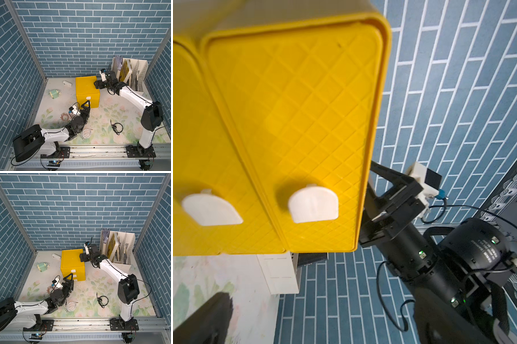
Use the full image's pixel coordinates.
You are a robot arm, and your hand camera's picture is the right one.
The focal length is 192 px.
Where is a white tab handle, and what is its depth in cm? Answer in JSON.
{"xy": [313, 204], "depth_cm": 12.9}
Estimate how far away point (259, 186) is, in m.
0.126
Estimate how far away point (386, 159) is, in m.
0.657
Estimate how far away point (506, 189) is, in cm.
74.9
